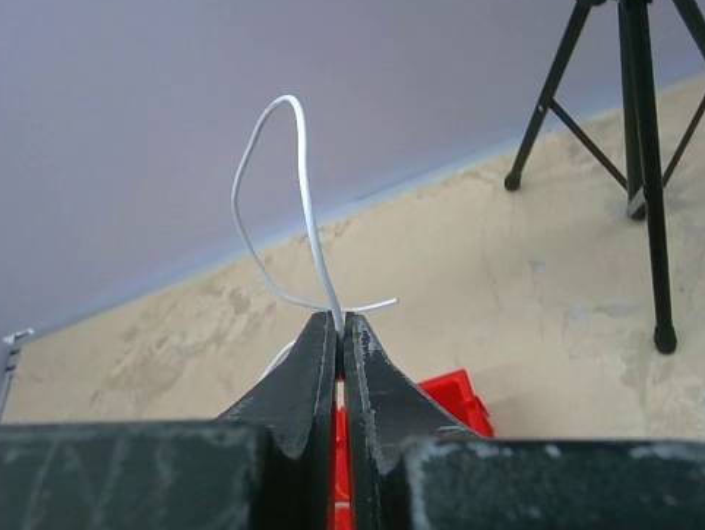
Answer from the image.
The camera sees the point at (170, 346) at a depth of 77 cm.
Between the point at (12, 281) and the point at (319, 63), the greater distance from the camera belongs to the point at (12, 281).
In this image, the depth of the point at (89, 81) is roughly 63 cm.
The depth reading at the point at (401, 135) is 73 cm.
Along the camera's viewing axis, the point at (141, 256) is 84 cm out.
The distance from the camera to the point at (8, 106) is 65 cm.
